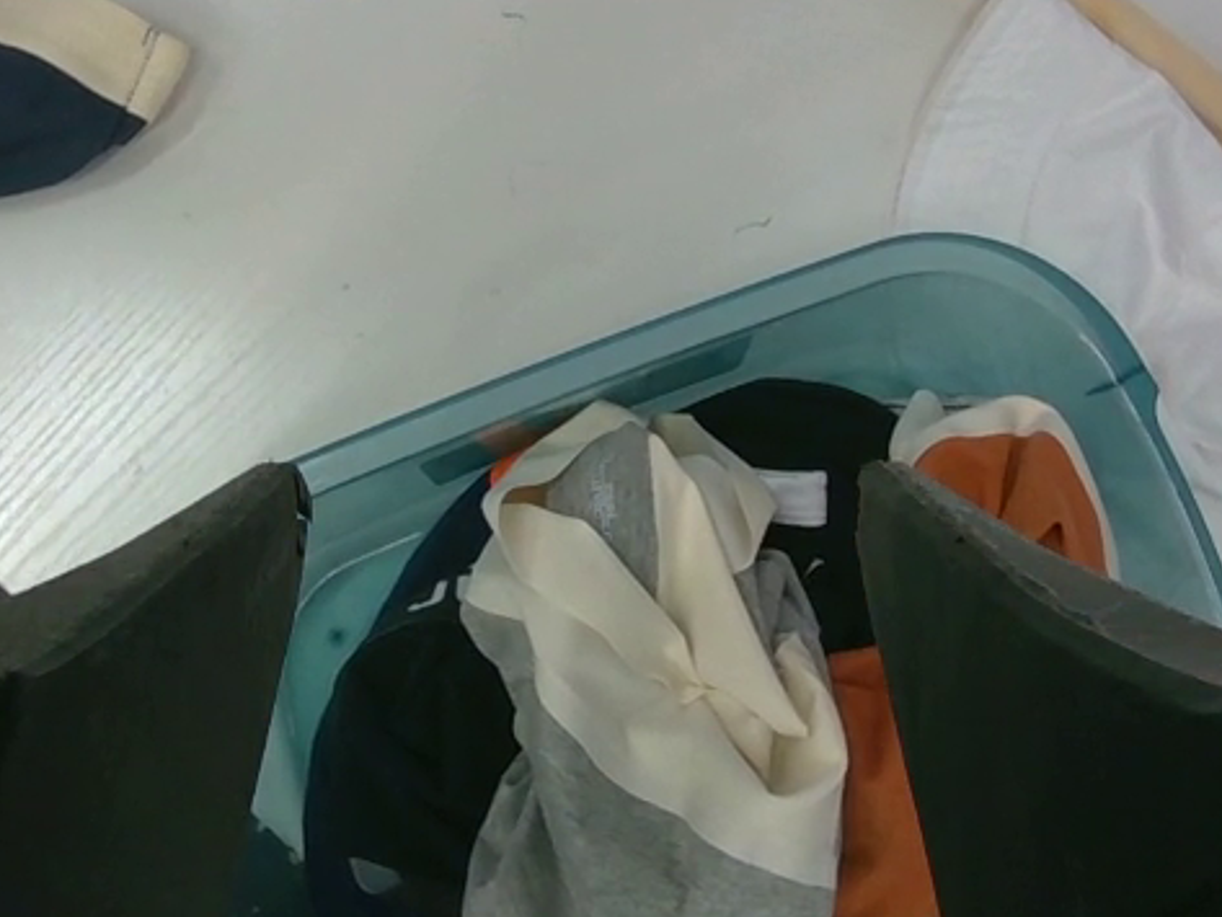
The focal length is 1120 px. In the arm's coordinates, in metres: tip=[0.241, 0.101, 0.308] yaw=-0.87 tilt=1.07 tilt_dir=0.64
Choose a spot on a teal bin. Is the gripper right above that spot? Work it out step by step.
Teal bin: at (939, 313)
Where the gripper would land: (513, 529)
Offset right in the image: about 0.156 m
Offset up in the image: about 0.081 m
Image right, in the arm's axes = (cos(yaw), sin(yaw)) = (cos(-0.87), sin(-0.87)) = (0.645, -0.764)
Image up, in the arm's axes = (-sin(yaw), cos(yaw)) = (0.764, 0.645)
Move = offset right * image right + offset up * image up = 0.156 * (0.645, -0.764) + 0.081 * (0.764, 0.645) = (0.163, -0.067) m
New position = tip + move = (0.241, 0.101) + (0.163, -0.067) = (0.404, 0.034) m
Distance to move = sqrt(0.163^2 + (-0.067)^2) = 0.176 m
Lined up (within 0.02 m)? 0.176 >= 0.02, so no
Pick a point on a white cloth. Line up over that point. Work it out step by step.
White cloth: at (1070, 166)
Where the gripper would land: (513, 529)
Offset right in the image: about 0.231 m
Offset up in the image: about 0.152 m
Image right, in the arm's axes = (cos(yaw), sin(yaw)) = (cos(-0.87), sin(-0.87)) = (0.645, -0.764)
Image up, in the arm's axes = (-sin(yaw), cos(yaw)) = (0.764, 0.645)
Move = offset right * image right + offset up * image up = 0.231 * (0.645, -0.764) + 0.152 * (0.764, 0.645) = (0.265, -0.078) m
New position = tip + move = (0.241, 0.101) + (0.265, -0.078) = (0.506, 0.023) m
Distance to move = sqrt(0.265^2 + (-0.078)^2) = 0.276 m
Lined up to begin with (within 0.02 m)? 0.276 >= 0.02, so no
